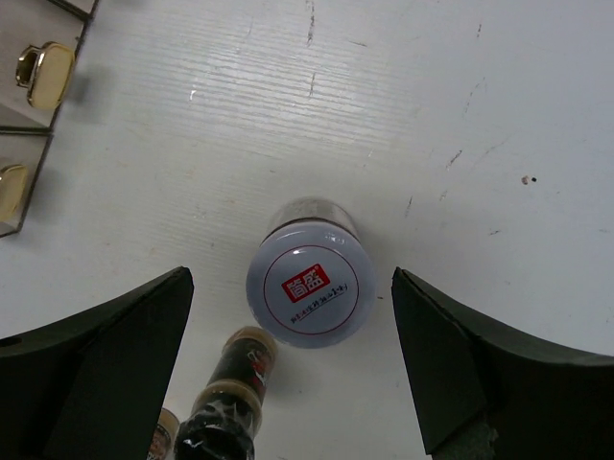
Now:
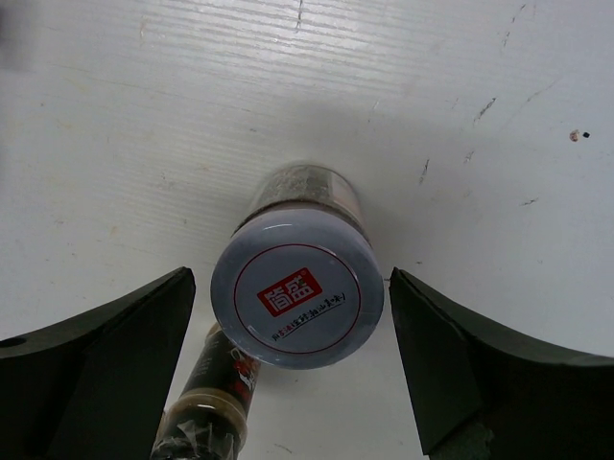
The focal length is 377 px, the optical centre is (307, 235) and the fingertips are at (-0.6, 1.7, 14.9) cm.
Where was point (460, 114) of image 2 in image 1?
[435, 162]
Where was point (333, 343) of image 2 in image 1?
[337, 325]
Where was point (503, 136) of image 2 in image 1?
[469, 179]
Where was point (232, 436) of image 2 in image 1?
[252, 415]
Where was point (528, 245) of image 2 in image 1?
[496, 268]
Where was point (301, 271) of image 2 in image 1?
[315, 266]
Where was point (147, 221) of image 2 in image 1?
[180, 244]
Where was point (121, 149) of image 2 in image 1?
[165, 185]
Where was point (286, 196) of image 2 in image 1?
[301, 216]
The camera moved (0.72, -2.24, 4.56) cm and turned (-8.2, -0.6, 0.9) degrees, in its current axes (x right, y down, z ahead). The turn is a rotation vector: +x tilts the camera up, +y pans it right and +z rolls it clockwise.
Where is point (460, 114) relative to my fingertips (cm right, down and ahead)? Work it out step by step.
In image 1: (435, 162)
Lens distortion: small
With the camera's turn undone = (435, 162) rotated by (8.2, 0.6, -0.9) degrees = (443, 101)
Parallax in x = 443 - 460 = -17 px
Pixels from centre = 443 - 307 = 136 px
Depth = (focal length * move right - pixels from centre * move ahead) / parallax = (377 * 0.72 - 136 * 4.56) / (-17) = (271.44 - 620.16) / (-17) = -348.72 / (-17) = 20.5 cm
Right of the camera = (x - centre x) * depth / focal length = (460 - 307) * 20.5 / 377 = 8.3 cm
Down from the camera = (y - centre y) * depth / focal length = (114 - 235) * 20.5 / 377 = -6.6 cm
From the fingertips = (right, down, depth) - fingertips = (8.3, -6.6, 20.5) - (-0.6, 1.7, 14.9) = (8.9, -8.3, 5.6) cm
Is that point where the fingertips would close? no
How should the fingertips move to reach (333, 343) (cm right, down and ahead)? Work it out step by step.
In image 1: (337, 325)
Lens distortion: small
With the camera's turn undone = (337, 325) rotated by (8.2, 0.6, -0.9) degrees = (341, 269)
Parallax in y = 269 - 343 = -74 px
Pixels from centre = 269 - 235 = 34 px
Depth = (focal length * move down - pixels from centre * move ahead) / parallax = (377 * (-2.24) - 34 * 4.56) / (-74) = (-844.48 - 155.04) / (-74) = -999.52 / (-74) = 13.5 cm
Right of the camera = (x - centre x) * depth / focal length = (333 - 307) * 13.5 / 377 = 0.9 cm
Down from the camera = (y - centre y) * depth / focal length = (343 - 235) * 13.5 / 377 = 3.9 cm
From the fingertips = (right, down, depth) - fingertips = (0.9, 3.9, 13.5) - (-0.6, 1.7, 14.9) = (1.5, 2.2, -1.4) cm
Is that point where the fingertips would close? maybe
